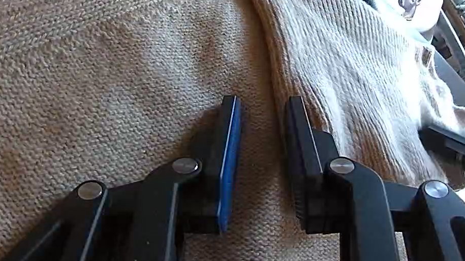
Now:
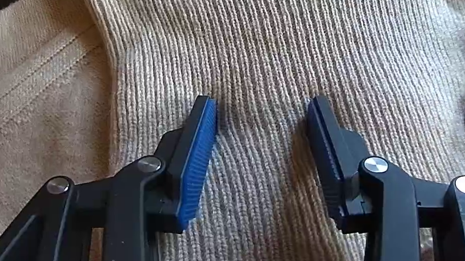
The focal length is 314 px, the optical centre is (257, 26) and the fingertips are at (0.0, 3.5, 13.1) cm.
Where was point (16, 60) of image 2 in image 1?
out of view
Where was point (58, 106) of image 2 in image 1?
[208, 14]
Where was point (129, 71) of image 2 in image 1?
[272, 15]
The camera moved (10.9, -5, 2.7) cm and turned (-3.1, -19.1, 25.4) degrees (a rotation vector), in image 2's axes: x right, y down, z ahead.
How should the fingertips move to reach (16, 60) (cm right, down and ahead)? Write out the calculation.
Same point in image 1: out of view, so can't triangulate
Depth ≈ 13.0 cm
Right of the camera ≈ -12.8 cm
Down from the camera ≈ 1.8 cm
From the fingertips = (right, down, depth) - fingertips = (-12.8, 1.8, 13.0) - (0.0, 3.5, 13.1) = (-12.8, -1.7, -0.1) cm
If I closed now, would that point be between the fingertips? no
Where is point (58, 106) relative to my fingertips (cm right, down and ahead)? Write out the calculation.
Same point in image 1: (208, 14)
Lens distortion: too large to triangulate
Depth ≈ 11.6 cm
Right of the camera ≈ -8.9 cm
Down from the camera ≈ 3.6 cm
From the fingertips = (right, down, depth) - fingertips = (-8.9, 3.6, 11.6) - (0.0, 3.5, 13.1) = (-8.9, 0.1, -1.5) cm
If I closed now, would that point be between the fingertips? no
